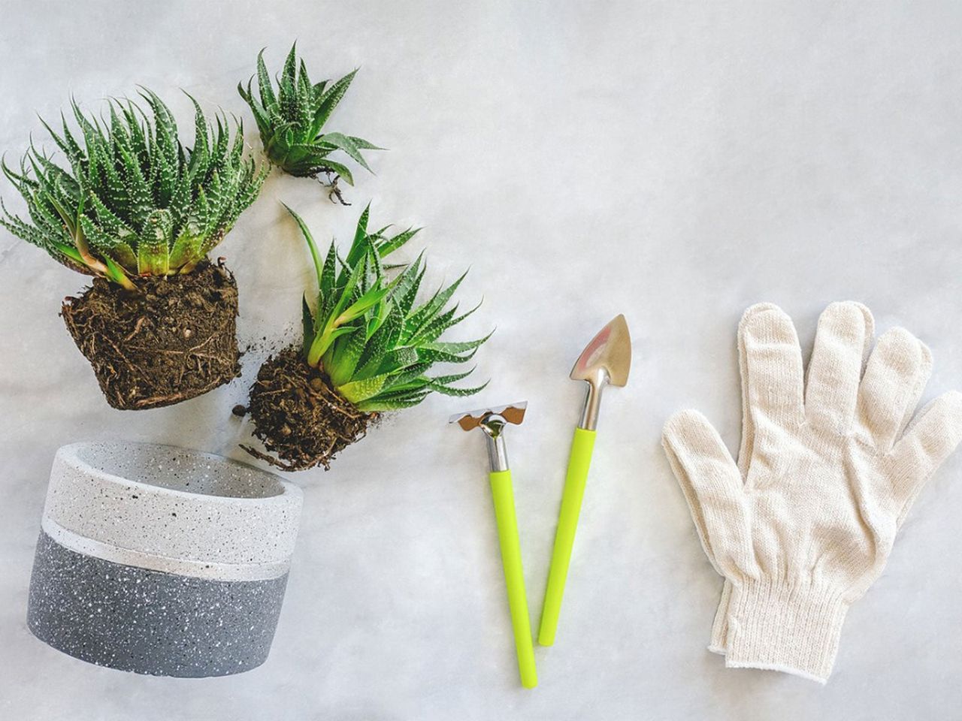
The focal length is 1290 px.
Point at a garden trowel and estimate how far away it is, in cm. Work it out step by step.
Location: (595, 373)
Opposite edges: (541, 644), (618, 315)
Apparent size = √((618 − 541)² + (644 − 315)²) = 338 px
Actual size ≈ 20.8 cm
Depth = focal length × actual size ÷ apparent size = 1290 × 20.8 ÷ 338 = 79.4 cm
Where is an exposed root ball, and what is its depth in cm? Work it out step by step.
Location: (158, 336)
Opposite edges: (78, 345), (236, 326)
Apparent size = √((236 − 78)² + (345 − 326)²) = 159 px
Actual size ≈ 8.6 cm
Depth = focal length × actual size ÷ apparent size = 1290 × 8.6 ÷ 159 = 69.8 cm
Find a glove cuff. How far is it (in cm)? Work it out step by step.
Location: (784, 628)
Opposite edges: (728, 623), (841, 632)
Apparent size = √((841 − 728)² + (632 − 623)²) = 113 px
Actual size ≈ 7.1 cm
Depth = focal length × actual size ÷ apparent size = 1290 × 7.1 ÷ 113 = 81.1 cm
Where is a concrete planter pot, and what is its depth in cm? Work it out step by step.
Location: (161, 559)
Opposite edges: (37, 553), (288, 565)
Apparent size = √((288 − 37)² + (565 − 553)²) = 251 px
Actual size ≈ 13.3 cm
Depth = focal length × actual size ÷ apparent size = 1290 × 13.3 ÷ 251 = 68.4 cm
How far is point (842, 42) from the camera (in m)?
0.81
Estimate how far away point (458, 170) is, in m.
0.79
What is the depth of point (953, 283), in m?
0.82
